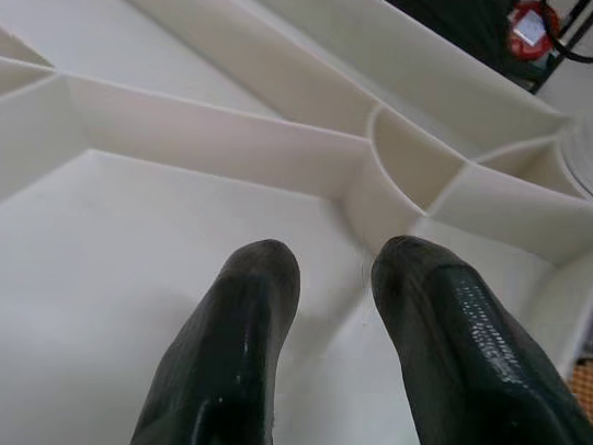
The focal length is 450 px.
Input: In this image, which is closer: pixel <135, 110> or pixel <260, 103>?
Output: Pixel <135, 110>.
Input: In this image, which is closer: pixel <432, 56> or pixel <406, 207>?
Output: Pixel <406, 207>.
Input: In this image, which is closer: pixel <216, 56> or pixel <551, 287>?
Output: Pixel <551, 287>.
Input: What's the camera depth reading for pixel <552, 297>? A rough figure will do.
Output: 15 cm.
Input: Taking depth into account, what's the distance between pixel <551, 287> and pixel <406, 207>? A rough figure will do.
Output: 6 cm.
